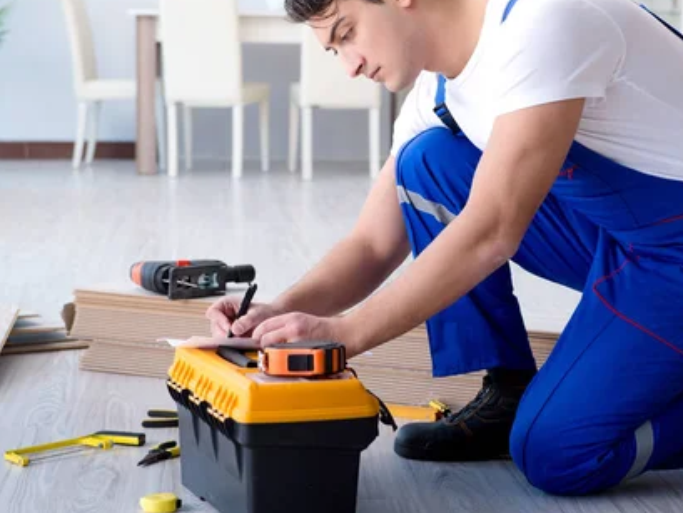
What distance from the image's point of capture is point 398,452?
1998 mm

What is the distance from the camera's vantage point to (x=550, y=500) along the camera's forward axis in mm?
1792

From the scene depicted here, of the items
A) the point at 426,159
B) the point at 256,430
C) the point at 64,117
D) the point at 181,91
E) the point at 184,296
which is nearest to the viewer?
the point at 256,430

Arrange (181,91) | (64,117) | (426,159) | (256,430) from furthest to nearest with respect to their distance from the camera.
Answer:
(64,117) → (181,91) → (426,159) → (256,430)

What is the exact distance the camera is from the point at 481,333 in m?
1.97

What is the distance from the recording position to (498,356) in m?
1.97

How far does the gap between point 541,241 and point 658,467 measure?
370mm

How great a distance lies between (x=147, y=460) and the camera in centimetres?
193

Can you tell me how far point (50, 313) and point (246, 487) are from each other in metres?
1.62

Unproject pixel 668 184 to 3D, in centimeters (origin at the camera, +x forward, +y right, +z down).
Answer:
(175, 43, -9)

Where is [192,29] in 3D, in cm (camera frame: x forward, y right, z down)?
(632, -70, -107)

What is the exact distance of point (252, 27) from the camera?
656 centimetres

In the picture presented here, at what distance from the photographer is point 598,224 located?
1.85 metres

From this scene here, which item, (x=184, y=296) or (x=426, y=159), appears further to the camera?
(x=184, y=296)

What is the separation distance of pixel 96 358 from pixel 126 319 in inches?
4.5

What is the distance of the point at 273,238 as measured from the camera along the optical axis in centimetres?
440

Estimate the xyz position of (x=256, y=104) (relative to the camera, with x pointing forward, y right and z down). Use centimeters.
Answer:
(774, -49, -87)

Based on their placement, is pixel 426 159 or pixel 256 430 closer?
pixel 256 430

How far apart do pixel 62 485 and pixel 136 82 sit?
496 centimetres

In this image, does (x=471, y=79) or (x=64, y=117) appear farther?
(x=64, y=117)

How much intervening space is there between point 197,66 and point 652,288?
482 cm

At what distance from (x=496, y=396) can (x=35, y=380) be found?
36.6 inches

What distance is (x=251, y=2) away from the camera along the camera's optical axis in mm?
7611
